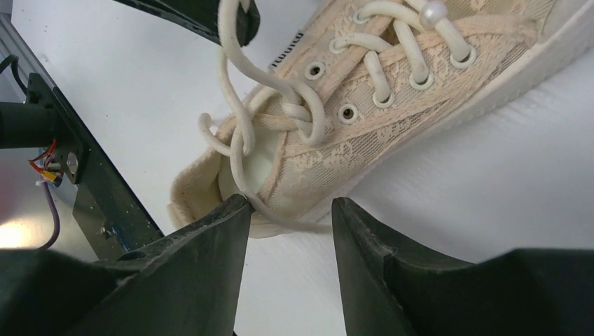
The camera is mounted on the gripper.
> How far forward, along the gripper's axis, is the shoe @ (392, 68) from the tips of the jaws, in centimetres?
About 2.8 centimetres
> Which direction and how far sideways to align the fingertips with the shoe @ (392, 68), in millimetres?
42 millimetres to the right
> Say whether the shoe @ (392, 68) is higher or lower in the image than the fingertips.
Higher
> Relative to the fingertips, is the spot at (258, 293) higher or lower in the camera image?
Lower
